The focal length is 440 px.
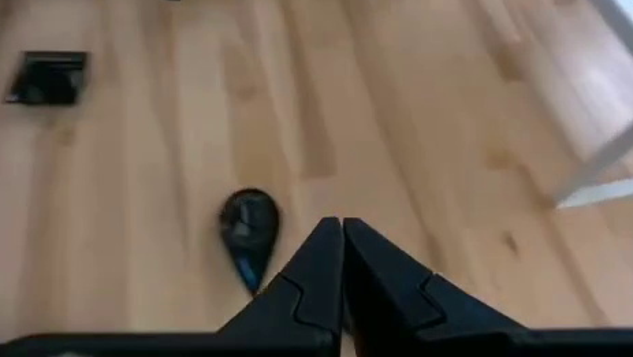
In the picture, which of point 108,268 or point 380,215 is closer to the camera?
point 108,268

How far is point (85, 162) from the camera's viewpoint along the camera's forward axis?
0.374 meters

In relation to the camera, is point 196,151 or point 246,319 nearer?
point 246,319

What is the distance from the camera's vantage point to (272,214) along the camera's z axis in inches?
14.02

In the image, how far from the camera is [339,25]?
47.7cm

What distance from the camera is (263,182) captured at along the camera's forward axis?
379 mm

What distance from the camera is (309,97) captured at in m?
0.427

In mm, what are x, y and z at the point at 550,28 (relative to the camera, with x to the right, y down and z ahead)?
(266, -171, 502)

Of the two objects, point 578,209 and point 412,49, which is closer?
point 578,209

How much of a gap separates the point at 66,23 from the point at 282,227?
31.6 cm

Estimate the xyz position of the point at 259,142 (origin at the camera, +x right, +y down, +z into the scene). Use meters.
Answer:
(-0.051, -0.032, 0.398)

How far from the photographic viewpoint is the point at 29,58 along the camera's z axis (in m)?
0.410

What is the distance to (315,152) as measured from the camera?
398mm

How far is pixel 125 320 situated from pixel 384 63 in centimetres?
33.2

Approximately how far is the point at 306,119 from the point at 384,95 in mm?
84

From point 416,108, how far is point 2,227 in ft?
1.211

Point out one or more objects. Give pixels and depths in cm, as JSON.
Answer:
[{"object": "teardrop dish", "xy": [248, 226], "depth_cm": 34.8}]

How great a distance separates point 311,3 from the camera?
490 millimetres
